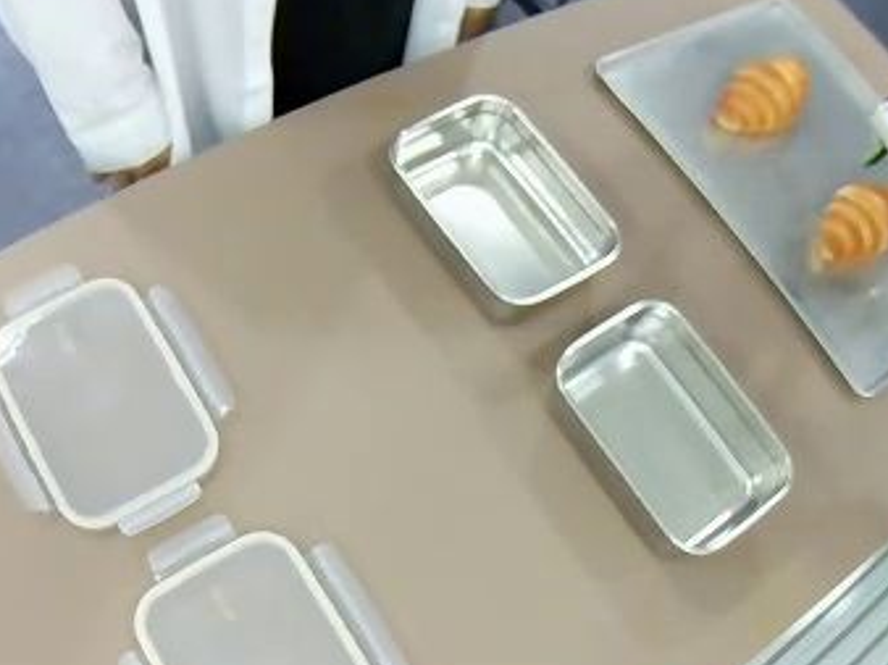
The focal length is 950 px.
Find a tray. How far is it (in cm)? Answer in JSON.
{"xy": [666, 424], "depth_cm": 73.2}
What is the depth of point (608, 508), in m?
0.72
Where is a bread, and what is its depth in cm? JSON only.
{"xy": [765, 95], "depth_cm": 82.4}
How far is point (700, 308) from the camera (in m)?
0.78
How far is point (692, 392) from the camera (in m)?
0.73
